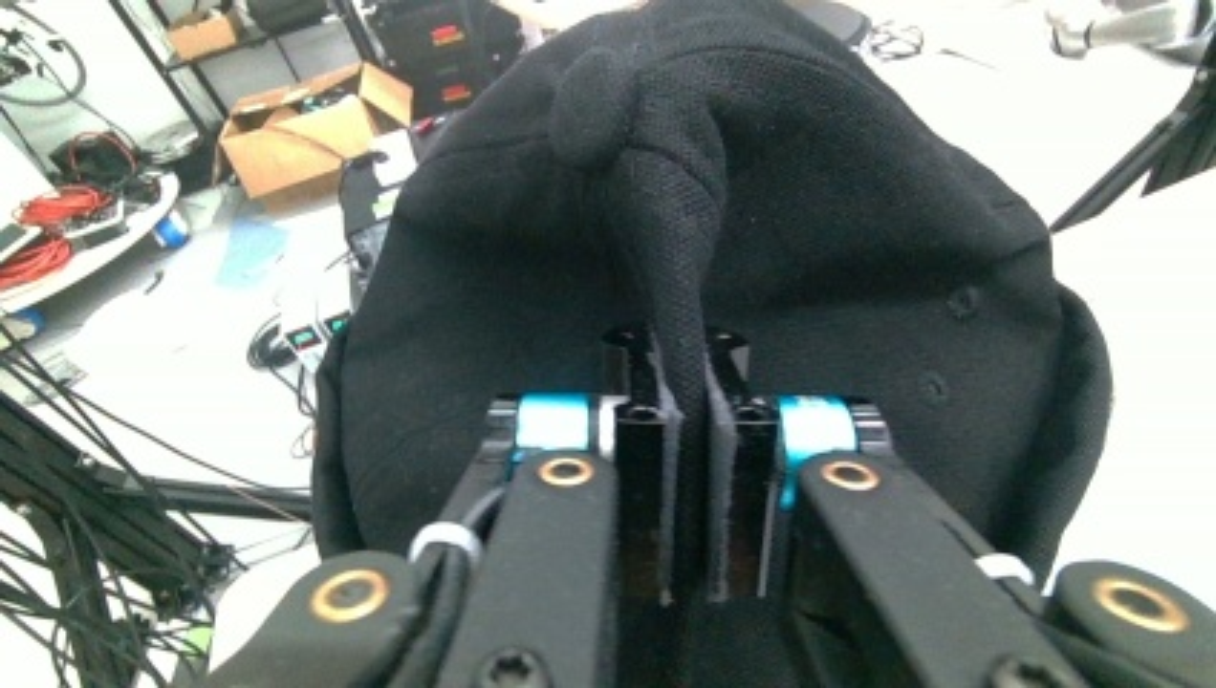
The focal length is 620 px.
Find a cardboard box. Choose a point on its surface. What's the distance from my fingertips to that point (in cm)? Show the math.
Where the fingertips would meet: at (661, 385), depth ~ 11.4 cm
Cardboard box: at (305, 124), depth ~ 208.0 cm
Ahead = object depth - fingertip depth = 208.0 - 11.4 = 196.6 cm
Right of the fingertips ~ -102.8 cm
Down from the fingertips ~ -74.5 cm
Total distance = sqrt(ahead**2 + right**2 + down**2) = sqrt(196.6**2 + (-102.8)**2 + (-74.5)**2) = 234.0 cm
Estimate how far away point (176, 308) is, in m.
1.97
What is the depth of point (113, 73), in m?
2.42
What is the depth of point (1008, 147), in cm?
171.8
